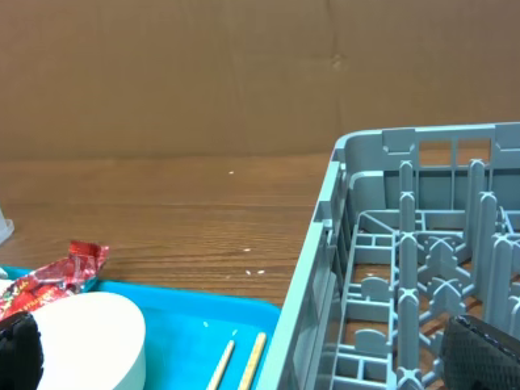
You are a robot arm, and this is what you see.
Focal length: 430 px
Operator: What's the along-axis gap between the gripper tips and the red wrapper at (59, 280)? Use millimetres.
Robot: roughly 256 millimetres
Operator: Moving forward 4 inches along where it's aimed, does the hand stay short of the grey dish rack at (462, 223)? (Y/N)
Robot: Y
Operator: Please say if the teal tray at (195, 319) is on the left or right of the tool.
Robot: left
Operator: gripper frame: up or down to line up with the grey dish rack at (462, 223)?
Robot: down
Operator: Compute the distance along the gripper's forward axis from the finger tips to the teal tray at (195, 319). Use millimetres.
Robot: roughly 209 millimetres
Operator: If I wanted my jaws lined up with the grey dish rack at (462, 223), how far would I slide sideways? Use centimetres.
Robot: right 20.7 centimetres
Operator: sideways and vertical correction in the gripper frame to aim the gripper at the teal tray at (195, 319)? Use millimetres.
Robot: left 41 millimetres / down 187 millimetres
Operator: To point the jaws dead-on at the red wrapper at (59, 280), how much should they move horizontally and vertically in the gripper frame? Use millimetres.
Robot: left 175 millimetres / down 183 millimetres
